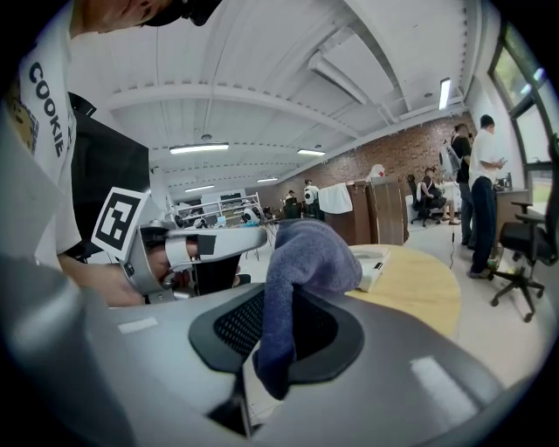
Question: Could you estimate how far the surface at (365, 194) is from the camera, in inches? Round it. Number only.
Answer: 40

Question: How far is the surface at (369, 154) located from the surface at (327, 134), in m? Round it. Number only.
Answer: 1.43

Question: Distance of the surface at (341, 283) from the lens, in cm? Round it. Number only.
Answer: 11

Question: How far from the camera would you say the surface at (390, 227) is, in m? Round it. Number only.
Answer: 1.16

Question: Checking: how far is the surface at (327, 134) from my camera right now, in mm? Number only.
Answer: 3412

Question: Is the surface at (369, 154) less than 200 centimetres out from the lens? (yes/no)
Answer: no

